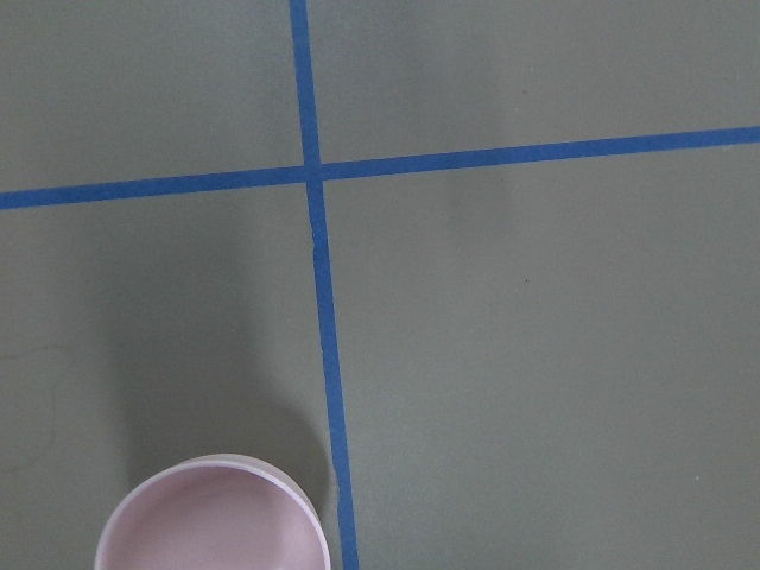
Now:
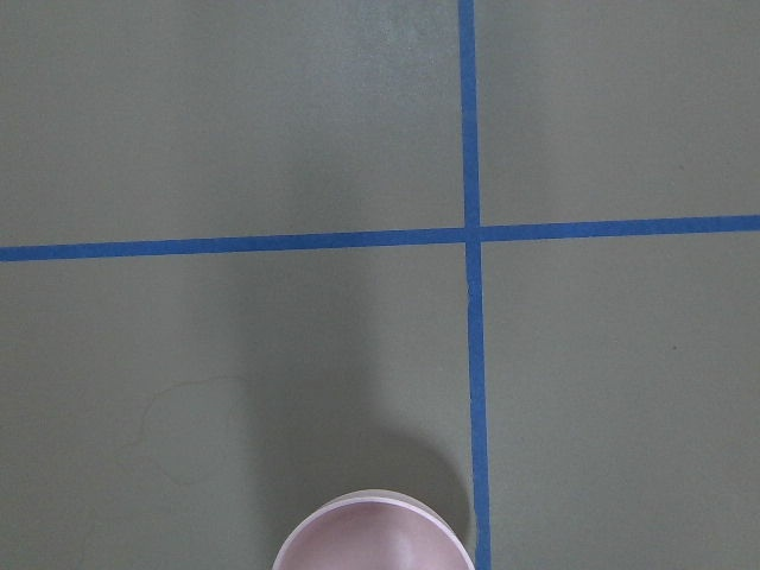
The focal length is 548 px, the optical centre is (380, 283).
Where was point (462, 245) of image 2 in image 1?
[303, 185]
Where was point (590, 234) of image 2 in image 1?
[437, 167]
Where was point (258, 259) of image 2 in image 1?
[73, 212]
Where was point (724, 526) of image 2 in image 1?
[585, 458]
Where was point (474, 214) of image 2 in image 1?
[313, 150]
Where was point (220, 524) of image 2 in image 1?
[55, 510]
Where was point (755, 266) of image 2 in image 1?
[604, 192]
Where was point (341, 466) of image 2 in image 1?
[186, 434]
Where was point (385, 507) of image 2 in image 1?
[235, 476]
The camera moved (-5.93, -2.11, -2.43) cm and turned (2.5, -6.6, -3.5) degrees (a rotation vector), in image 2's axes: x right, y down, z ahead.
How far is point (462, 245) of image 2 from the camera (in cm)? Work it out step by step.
Same point in image 1: (303, 185)
Lens distortion: small
Corrected for the turn = (303, 185) rotated by (-2.5, 6.6, 3.5) degrees = (372, 208)
Parallax in x = 372 − 462 = -90 px
Pixels from centre = 372 − 380 = -8 px
Depth = (focal length × move right − pixels from centre × move ahead) ÷ parallax = (548 × (-5.93) − (-8) × (-2.43)) ÷ (-90) = (-3249.64 − 19.44) ÷ (-90) = -3269.08 ÷ (-90) = 36.3 cm
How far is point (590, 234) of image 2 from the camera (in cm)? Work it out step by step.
Same point in image 1: (437, 167)
Lens distortion: small
Corrected for the turn = (437, 167) rotated by (-2.5, 6.6, 3.5) degrees = (507, 195)
Parallax in x = 507 − 590 = -83 px
Pixels from centre = 507 − 380 = 127 px
Depth = (focal length × move right − pixels from centre × move ahead) ÷ parallax = (548 × (-5.93) − 127 × (-2.43)) ÷ (-83) = (-3249.64 − (-308.61)) ÷ (-83) = -2941.03 ÷ (-83) = 35.4 cm
